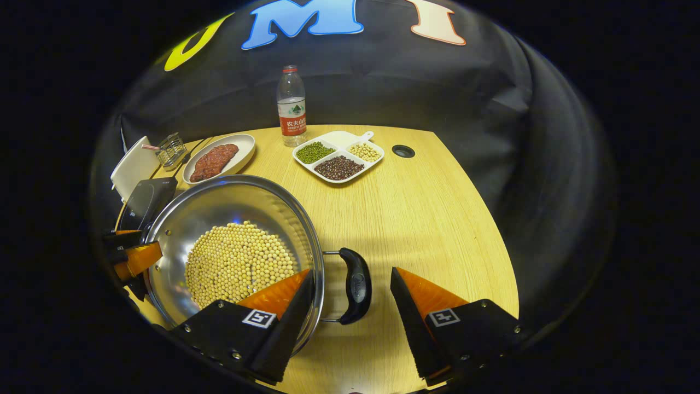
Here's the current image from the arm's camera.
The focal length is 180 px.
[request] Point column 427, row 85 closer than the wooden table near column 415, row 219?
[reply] no
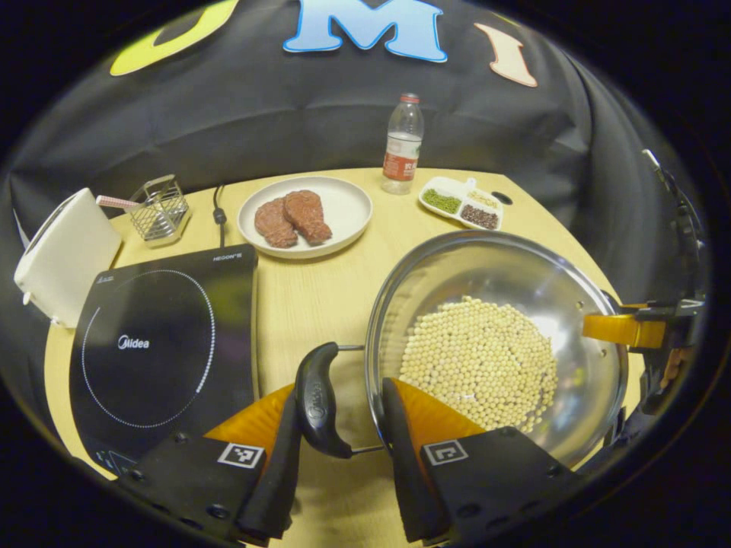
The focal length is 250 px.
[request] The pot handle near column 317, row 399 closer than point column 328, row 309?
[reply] yes
